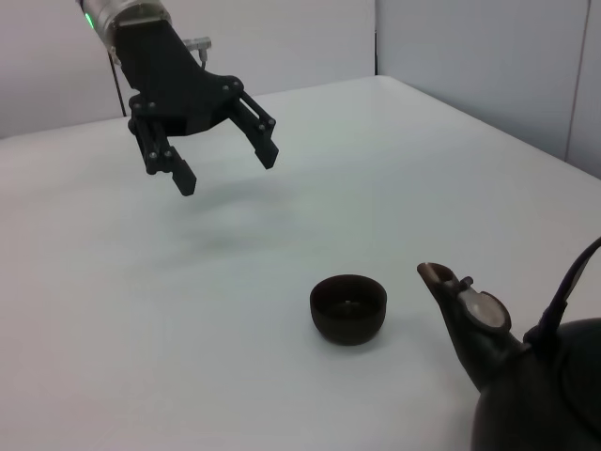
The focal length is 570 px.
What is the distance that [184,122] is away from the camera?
464 millimetres

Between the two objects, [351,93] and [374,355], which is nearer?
[374,355]

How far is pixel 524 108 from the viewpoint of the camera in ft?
2.179

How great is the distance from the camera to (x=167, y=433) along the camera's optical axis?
0.320m

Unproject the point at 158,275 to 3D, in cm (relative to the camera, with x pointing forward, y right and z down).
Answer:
(45.8, -11.9, 3.9)

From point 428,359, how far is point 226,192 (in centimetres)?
30.3

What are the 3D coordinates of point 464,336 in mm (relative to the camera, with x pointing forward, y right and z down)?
(272, 75, 52)

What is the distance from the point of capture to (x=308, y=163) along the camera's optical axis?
640 mm

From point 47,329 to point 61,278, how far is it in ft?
0.214

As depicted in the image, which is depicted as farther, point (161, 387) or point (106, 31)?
point (106, 31)

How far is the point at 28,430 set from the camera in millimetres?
327

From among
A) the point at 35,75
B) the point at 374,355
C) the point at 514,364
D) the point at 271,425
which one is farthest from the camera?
the point at 35,75

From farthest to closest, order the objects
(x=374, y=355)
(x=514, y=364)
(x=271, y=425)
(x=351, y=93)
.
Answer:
(x=351, y=93), (x=374, y=355), (x=271, y=425), (x=514, y=364)

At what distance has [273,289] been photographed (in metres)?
0.432

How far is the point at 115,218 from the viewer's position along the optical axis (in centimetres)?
54.9

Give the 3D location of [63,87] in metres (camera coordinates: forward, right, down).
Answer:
(0.774, -0.328, -0.187)

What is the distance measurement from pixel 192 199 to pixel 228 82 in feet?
0.472

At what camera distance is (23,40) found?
0.732 meters

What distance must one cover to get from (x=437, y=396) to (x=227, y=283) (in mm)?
185

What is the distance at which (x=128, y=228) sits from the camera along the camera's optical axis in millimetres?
530

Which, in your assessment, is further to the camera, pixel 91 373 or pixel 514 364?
pixel 91 373

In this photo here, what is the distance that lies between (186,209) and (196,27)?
360 mm

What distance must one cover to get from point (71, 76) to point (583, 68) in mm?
626
